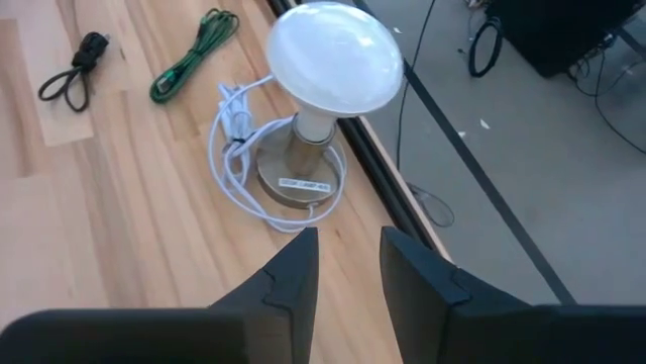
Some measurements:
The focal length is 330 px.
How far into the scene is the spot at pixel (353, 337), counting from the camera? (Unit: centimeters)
~29.9 centimeters.

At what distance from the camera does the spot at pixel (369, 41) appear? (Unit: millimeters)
~217 millimeters.

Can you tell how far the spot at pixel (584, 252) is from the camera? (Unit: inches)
~58.0 inches.

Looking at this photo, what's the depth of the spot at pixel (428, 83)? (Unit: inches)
~68.6 inches.

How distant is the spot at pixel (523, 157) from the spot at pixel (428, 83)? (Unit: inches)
~24.2 inches.

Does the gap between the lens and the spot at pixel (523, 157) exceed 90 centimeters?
Yep.

